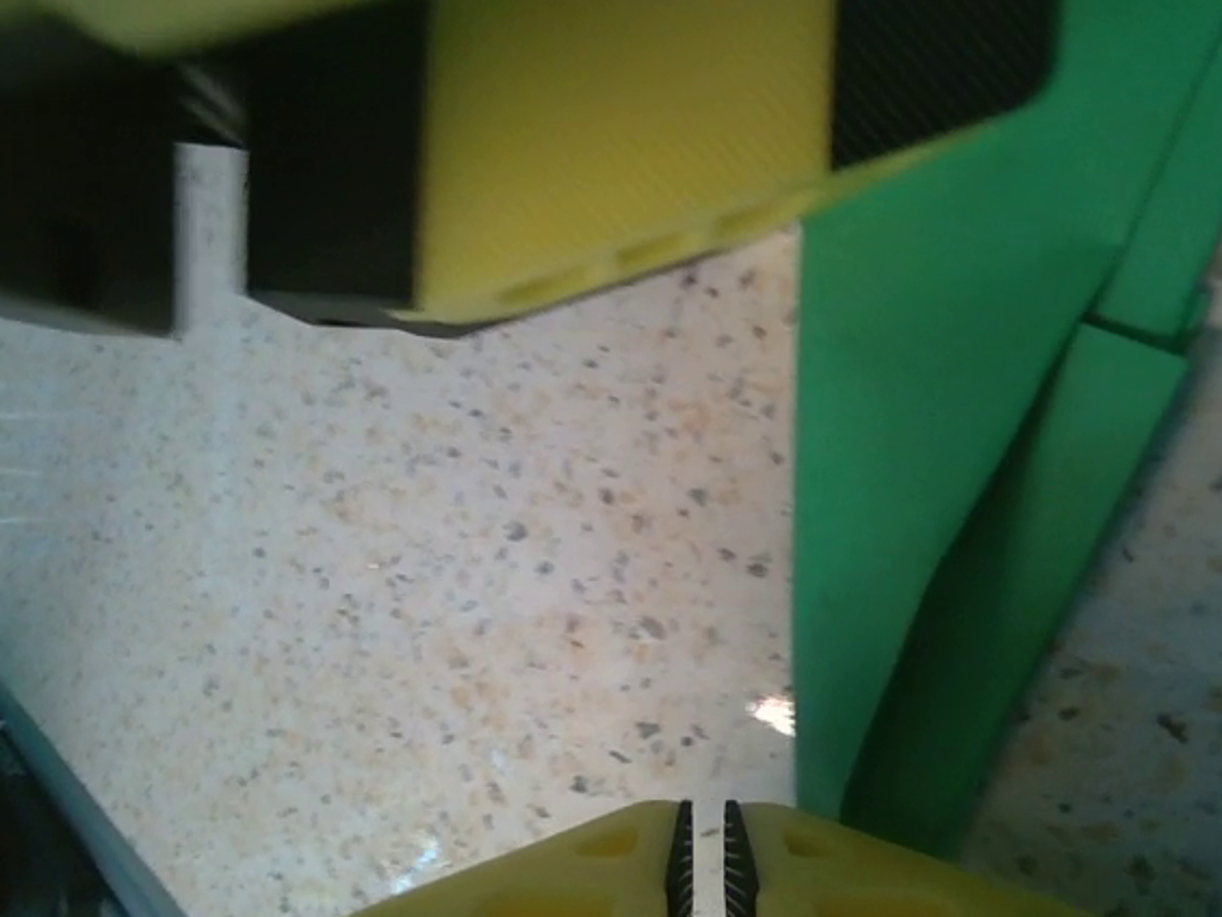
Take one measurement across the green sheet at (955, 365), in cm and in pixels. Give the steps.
Physical size ≈ 4.0 cm
Opposite edges: (802, 308), (1149, 437)
Size in the image = √((1149 − 802)² + (437 − 308)²) = 370 px
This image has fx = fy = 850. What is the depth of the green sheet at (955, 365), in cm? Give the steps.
Depth = focal length × physical size / size in the image = 850 × 4.0 / 370 = 9.2 cm
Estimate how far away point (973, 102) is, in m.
0.079
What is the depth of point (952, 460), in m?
0.086
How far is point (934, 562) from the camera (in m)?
0.088
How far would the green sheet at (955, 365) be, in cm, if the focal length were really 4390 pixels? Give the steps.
Depth = focal length × physical size / size in the image = 4390 × 4.0 / 370 = 47.5 cm
